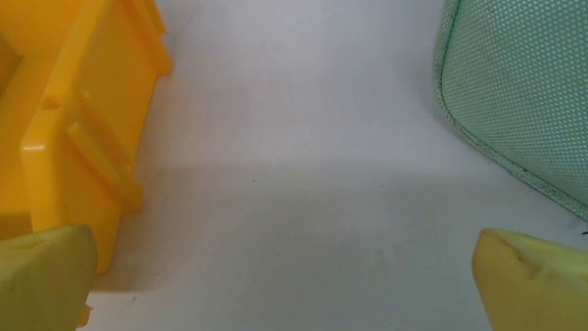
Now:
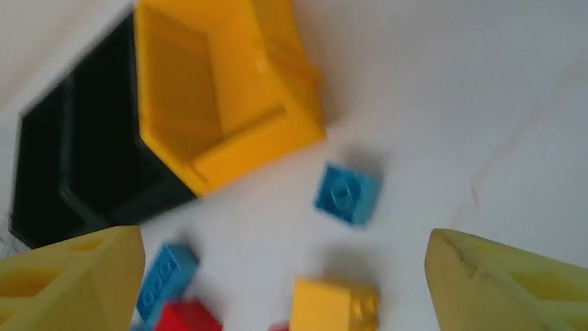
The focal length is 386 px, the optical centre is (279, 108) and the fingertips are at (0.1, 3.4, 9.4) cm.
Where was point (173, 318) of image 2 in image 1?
out of view
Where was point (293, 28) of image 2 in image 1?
[139, 115]
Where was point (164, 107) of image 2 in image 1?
out of view
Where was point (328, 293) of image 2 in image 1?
out of view
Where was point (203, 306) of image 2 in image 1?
out of view
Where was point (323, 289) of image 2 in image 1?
out of view
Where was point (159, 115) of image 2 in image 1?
out of view
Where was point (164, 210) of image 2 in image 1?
out of view
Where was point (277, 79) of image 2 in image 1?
[45, 176]
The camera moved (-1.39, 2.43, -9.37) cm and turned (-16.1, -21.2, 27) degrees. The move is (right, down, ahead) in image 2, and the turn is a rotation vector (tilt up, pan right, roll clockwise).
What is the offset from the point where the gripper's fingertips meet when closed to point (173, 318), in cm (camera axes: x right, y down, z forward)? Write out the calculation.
Match in image 1: out of view, so can't triangulate
Depth by eye ≈ 28.8 cm
Right of the camera ≈ -8.0 cm
Down from the camera ≈ 15.9 cm
From the fingertips = (right, down, depth) − fingertips = (-8.0, 15.9, 28.8) − (0.1, 3.4, 9.4) = (-8.1, 12.5, 19.4) cm
If I closed now, would that point be between the fingertips? no
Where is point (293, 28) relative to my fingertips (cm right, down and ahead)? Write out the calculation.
Match in image 1: (139, 115)
Lens distortion: small
Without the rotation = (139, 115) rotated by (16.1, 21.2, -27) degrees = (275, 38)
Shift in x = 275 − 293 = -18 px
Pixels from centre = 275 − 279 = -4 px
Depth = (focal length × move right − pixels from centre × move ahead) / shift = (386 × (-1.39) − (-4) × (-9.37)) / (-18) = (-536.54 − 37.48) / (-18) = -574.02 / (-18) = 31.9 cm
Right of the camera = (x − centre x) × depth / focal length = (293 − 279) × 31.9 / 386 = 1.2 cm
Down from the camera = (y − centre y) × depth / focal length = (28 − 108) × 31.9 / 386 = -6.6 cm
From the fingertips = (right, down, depth) − fingertips = (1.2, -6.6, 31.9) − (0.1, 3.4, 9.4) = (1.1, -10.0, 22.5) cm
If I closed now, would that point be between the fingertips? no
